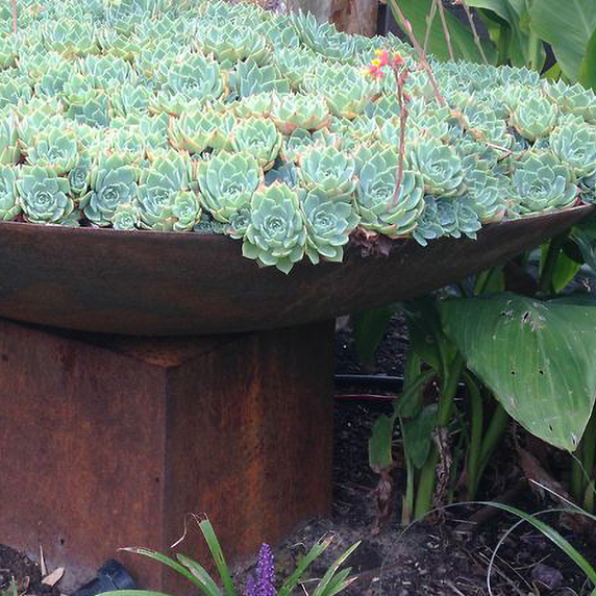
Is the metal pedestal block more distant from the camera than 3 feet? Write 1 for yes and 0 for no.
1

Which of the spot at pixel (332, 542) and the echeveria rosette located at (276, 227) is at the greater distance from the camera?
spot at pixel (332, 542)

Depth of the spot at pixel (573, 175) from the viewer? Report lengths in feet.
6.0

The rusted cast iron bowl is how far from the camera? Report lengths in feet.
5.5

